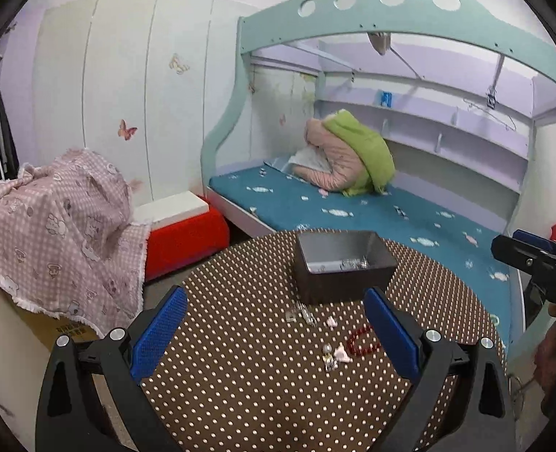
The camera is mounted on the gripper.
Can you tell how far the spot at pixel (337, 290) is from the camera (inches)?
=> around 11.7 in
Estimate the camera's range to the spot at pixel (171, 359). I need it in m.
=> around 0.213 m
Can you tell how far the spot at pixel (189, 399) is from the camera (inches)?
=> around 6.7 in
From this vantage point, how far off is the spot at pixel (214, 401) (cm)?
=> around 17.5 cm
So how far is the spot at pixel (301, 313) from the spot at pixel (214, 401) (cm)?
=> around 16.9 cm
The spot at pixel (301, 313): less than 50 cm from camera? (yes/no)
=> yes
